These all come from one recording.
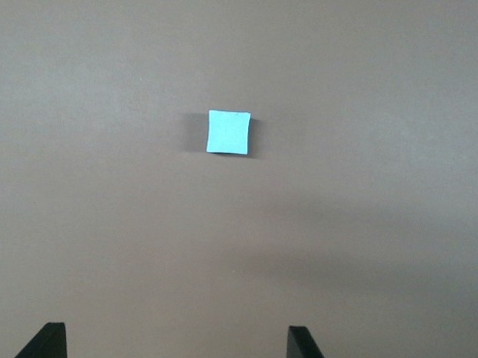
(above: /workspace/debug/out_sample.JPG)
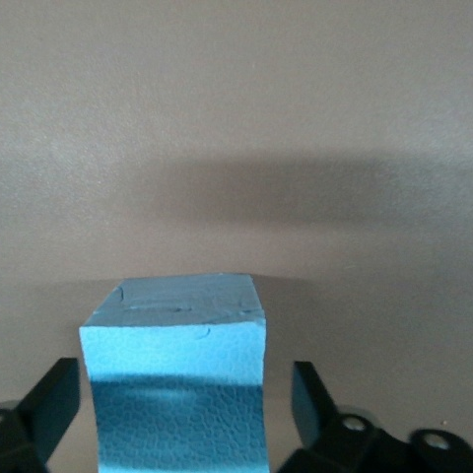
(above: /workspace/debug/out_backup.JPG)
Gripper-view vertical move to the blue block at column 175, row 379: up
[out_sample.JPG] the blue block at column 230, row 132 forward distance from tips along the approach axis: 38.7 cm
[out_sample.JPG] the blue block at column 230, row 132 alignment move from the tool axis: 5.2 cm to the right / 13.4 cm up
